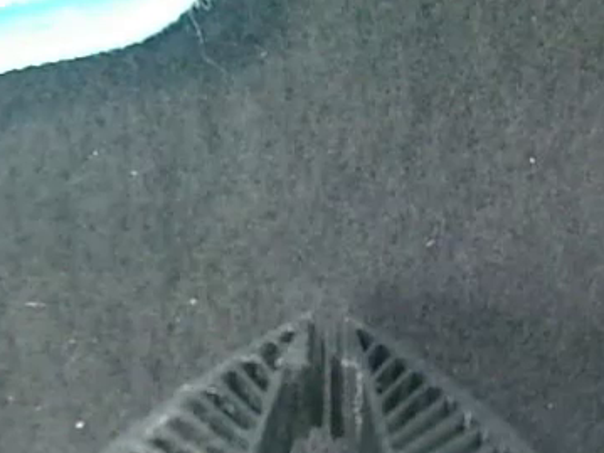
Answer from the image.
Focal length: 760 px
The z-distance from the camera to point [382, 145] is 15.3 centimetres.
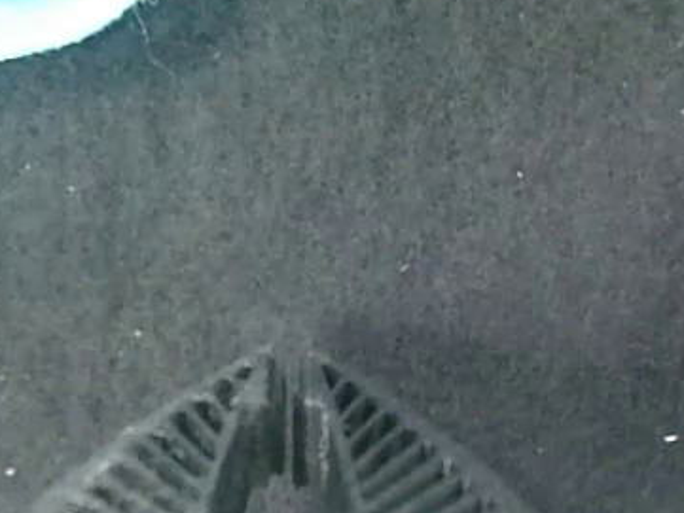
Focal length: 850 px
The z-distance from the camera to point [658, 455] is 14.4 centimetres.
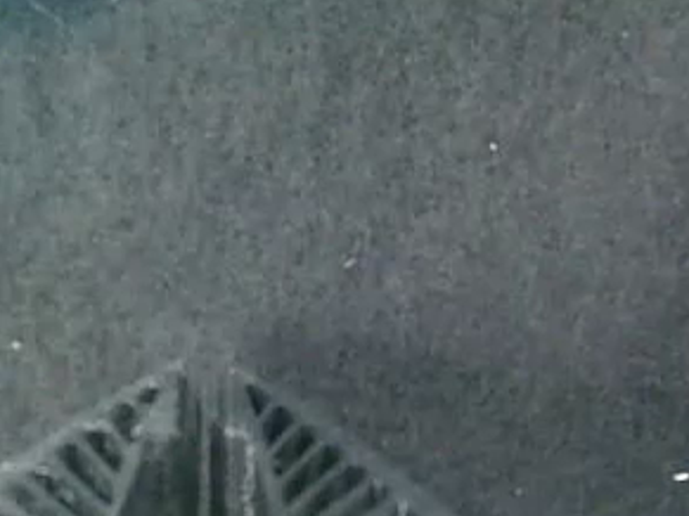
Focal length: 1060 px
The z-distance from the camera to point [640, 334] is 15.0 centimetres.
